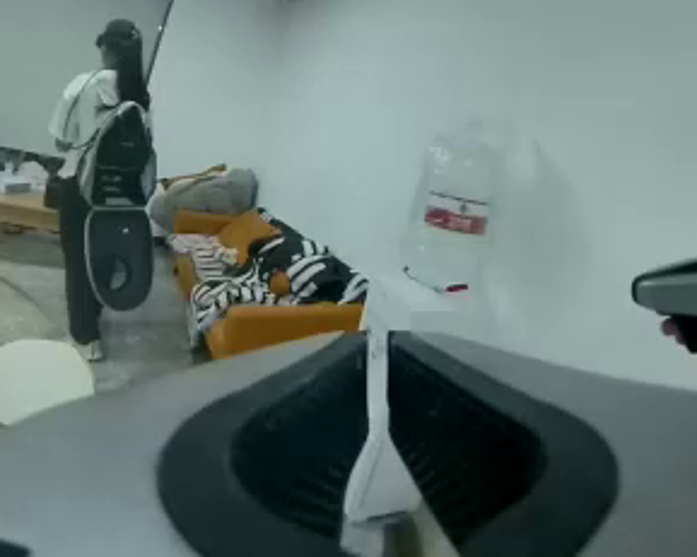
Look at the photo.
Measured from the camera, the farther of point (637, 112) and point (162, 208) is point (162, 208).
The z-distance from the camera to point (47, 32) is 2161 mm.
The distance between the camera and point (548, 213) comes out to 1063 mm.
